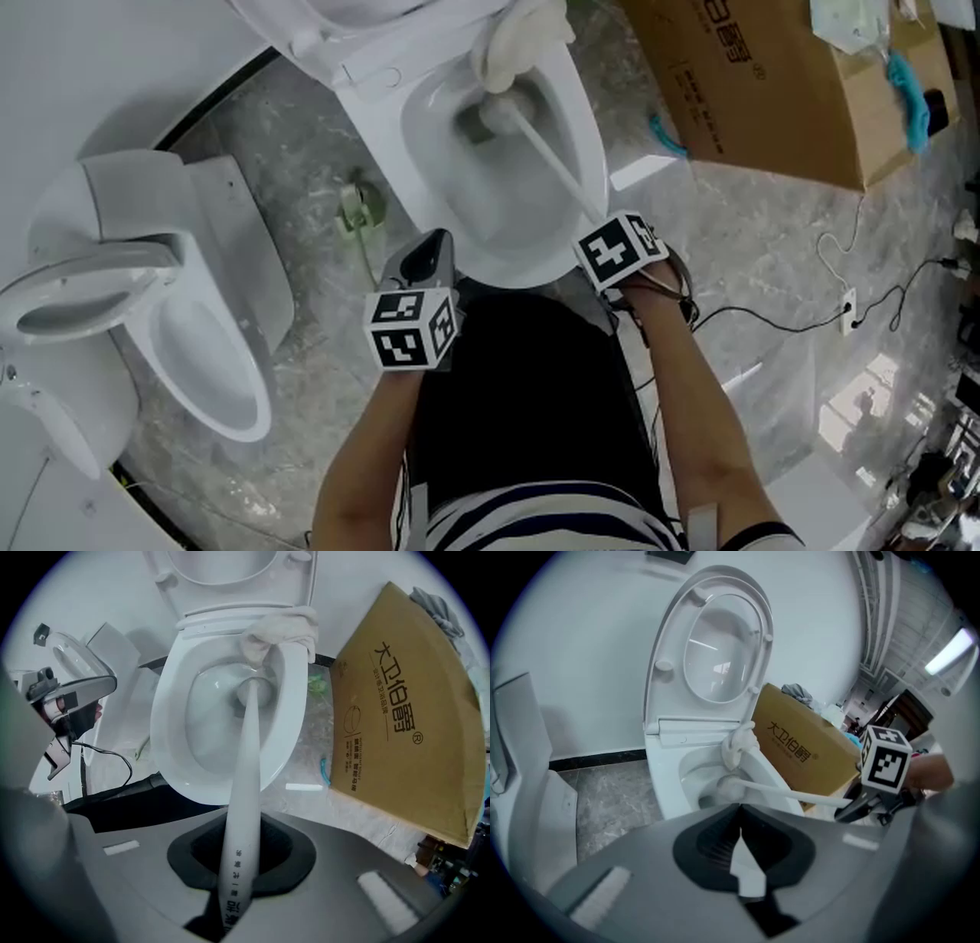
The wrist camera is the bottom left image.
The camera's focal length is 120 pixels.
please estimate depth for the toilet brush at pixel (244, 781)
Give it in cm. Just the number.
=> 9.4
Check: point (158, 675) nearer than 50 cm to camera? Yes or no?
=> no
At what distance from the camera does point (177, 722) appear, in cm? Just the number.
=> 26.2
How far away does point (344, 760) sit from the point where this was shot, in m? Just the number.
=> 0.468
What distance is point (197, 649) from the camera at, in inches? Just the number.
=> 9.9
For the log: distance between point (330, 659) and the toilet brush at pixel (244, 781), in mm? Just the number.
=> 940
